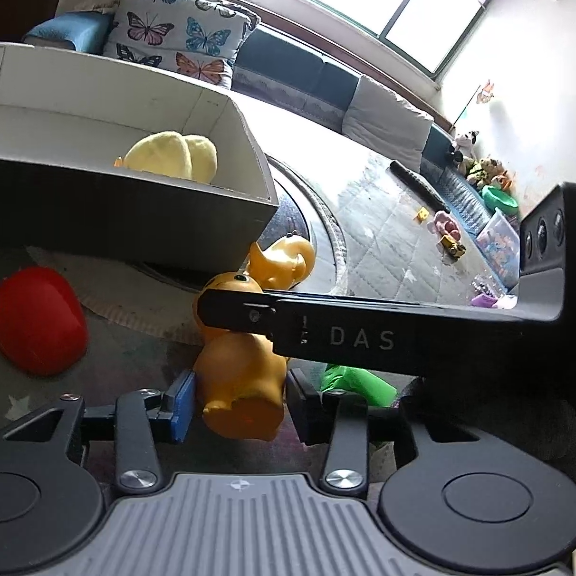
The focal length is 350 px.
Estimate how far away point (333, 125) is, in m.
1.847
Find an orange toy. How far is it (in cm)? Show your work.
Position in the image: (240, 373)
Edges: (236, 438), (241, 332)
Apparent span = sqrt((241 - 236)**2 + (438 - 332)**2) = 106 px
Real span ~ 4.5 cm
Depth = focal length * real span / apparent span = 350 * 4.5 / 106 = 14.9 cm
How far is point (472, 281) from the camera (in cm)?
48.9
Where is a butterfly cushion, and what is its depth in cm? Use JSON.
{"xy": [177, 32], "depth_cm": 121.2}
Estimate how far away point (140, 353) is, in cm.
19.2
